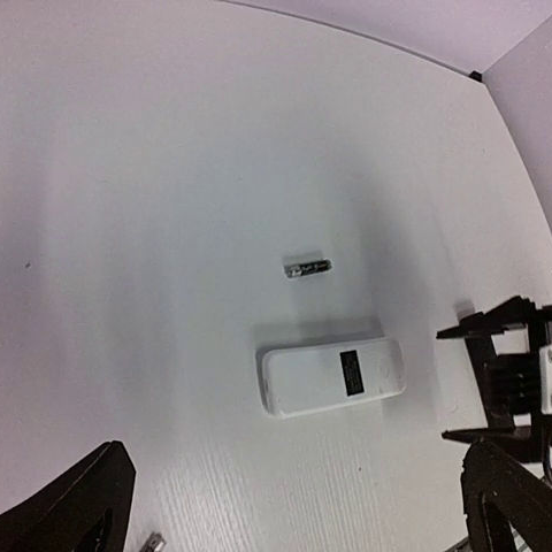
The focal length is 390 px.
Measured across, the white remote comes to five centimetres.
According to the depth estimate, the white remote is thirty-one centimetres from the camera.
